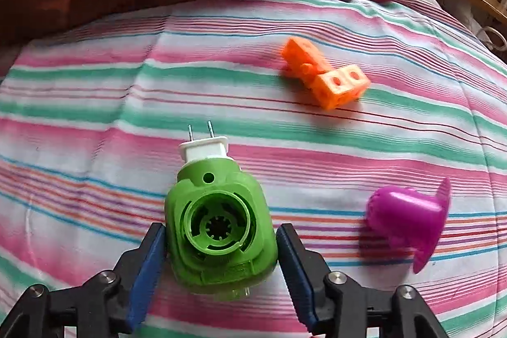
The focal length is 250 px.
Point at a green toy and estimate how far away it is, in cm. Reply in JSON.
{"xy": [221, 234], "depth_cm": 10.0}
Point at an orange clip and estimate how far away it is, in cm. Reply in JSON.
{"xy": [332, 86], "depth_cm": 14.9}
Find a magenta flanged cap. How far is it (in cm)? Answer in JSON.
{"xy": [410, 218], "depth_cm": 10.0}
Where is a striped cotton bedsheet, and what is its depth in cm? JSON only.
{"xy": [77, 121], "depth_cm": 17.5}
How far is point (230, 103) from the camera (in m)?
0.173
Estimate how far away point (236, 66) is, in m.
0.186
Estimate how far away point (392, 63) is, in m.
0.180
